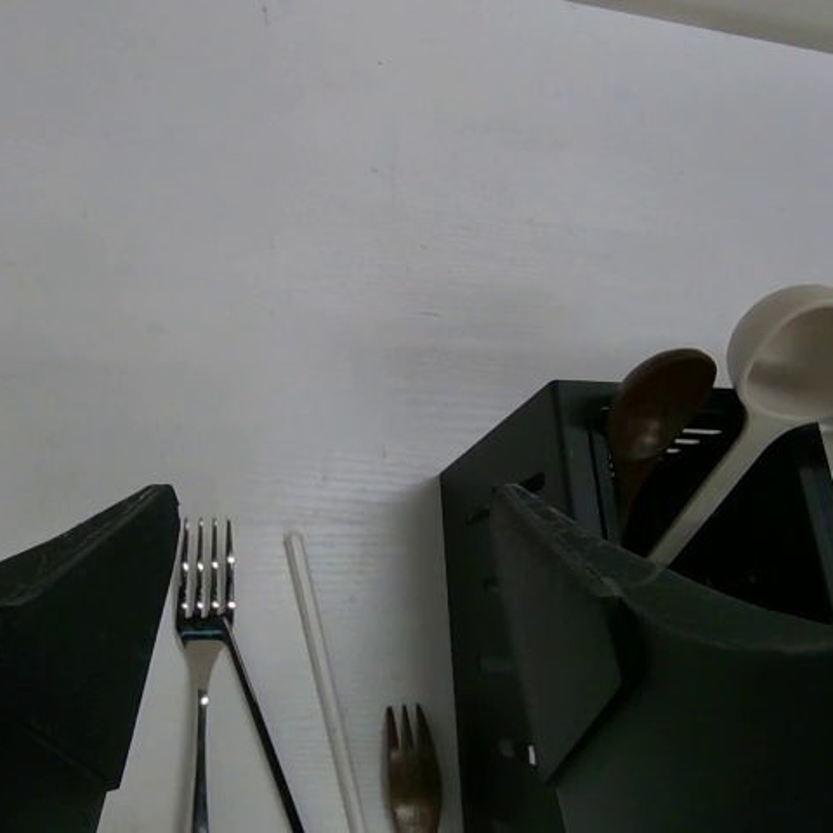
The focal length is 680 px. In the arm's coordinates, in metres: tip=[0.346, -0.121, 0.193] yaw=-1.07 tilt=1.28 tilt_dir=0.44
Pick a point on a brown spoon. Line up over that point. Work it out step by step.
Brown spoon: at (656, 398)
Spot straight below the gripper: (265, 605)
Gap right in the picture ≈ 0.111 m
Gap up in the picture ≈ 0.048 m
Picture right, in the arm's axes = (cos(yaw), sin(yaw)) = (cos(-1.07), sin(-1.07)) = (0.480, -0.877)
Picture up, in the arm's axes = (-sin(yaw), cos(yaw)) = (0.877, 0.480)
Move = gap right · picture right + gap up · picture up = 0.111 · (0.480, -0.877) + 0.048 · (0.877, 0.480) = (0.095, -0.074) m
New position = tip + move = (0.346, -0.121) + (0.095, -0.074) = (0.441, -0.195) m
Distance to move = √(0.095² + (-0.074)²) = 0.120 m
Lined up before the move (within 0.02 m)? 0.120 ≥ 0.02, so no
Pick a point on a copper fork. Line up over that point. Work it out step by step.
Copper fork: at (405, 783)
Spot straight below the gripper: (265, 605)
Gap right in the picture ≈ 0.064 m
Gap up in the picture ≈ -0.075 m
Picture right, in the arm's axes = (cos(yaw), sin(yaw)) = (cos(-1.07), sin(-1.07)) = (0.480, -0.877)
Picture up, in the arm's axes = (-sin(yaw), cos(yaw)) = (0.877, 0.480)
Move = gap right · picture right + gap up · picture up = 0.064 · (0.480, -0.877) + (-0.075) · (0.877, 0.480) = (-0.035, -0.092) m
New position = tip + move = (0.346, -0.121) + (-0.035, -0.092) = (0.311, -0.213) m
Distance to move = √((-0.035)² + (-0.092)²) = 0.098 m
Lined up before the move (within 0.02 m)? 0.098 ≥ 0.02, so no
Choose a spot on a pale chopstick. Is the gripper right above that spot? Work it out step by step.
Pale chopstick: at (318, 649)
Spot straight below the gripper: (265, 605)
Gap right in the picture ≈ 0.025 m
Gap up in the picture ≈ -0.019 m
Picture right, in the arm's axes = (cos(yaw), sin(yaw)) = (cos(-1.07), sin(-1.07)) = (0.480, -0.877)
Picture up, in the arm's axes = (-sin(yaw), cos(yaw)) = (0.877, 0.480)
Move = gap right · picture right + gap up · picture up = 0.025 · (0.480, -0.877) + (-0.019) · (0.877, 0.480) = (-0.005, -0.031) m
New position = tip + move = (0.346, -0.121) + (-0.005, -0.031) = (0.341, -0.152) m
Distance to move = √((-0.005)² + (-0.031)²) = 0.031 m
Lined up (within 0.02 m)? 0.031 ≥ 0.02, so no
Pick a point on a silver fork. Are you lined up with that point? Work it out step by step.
Silver fork: at (205, 599)
Spot straight below the gripper: (265, 605)
Gap right in the picture ≈ -0.027 m
Gap up in the picture ≈ 0.002 m
Picture right, in the arm's axes = (cos(yaw), sin(yaw)) = (cos(-1.07), sin(-1.07)) = (0.480, -0.877)
Picture up, in the arm's axes = (-sin(yaw), cos(yaw)) = (0.877, 0.480)
Move = gap right · picture right + gap up · picture up = -0.027 · (0.480, -0.877) + 0.002 · (0.877, 0.480) = (-0.011, 0.025) m
New position = tip + move = (0.346, -0.121) + (-0.011, 0.025) = (0.335, -0.096) m
Distance to move = √((-0.011)² + 0.025²) = 0.027 m
Lined up (within 0.02 m)? 0.027 ≥ 0.02, so no
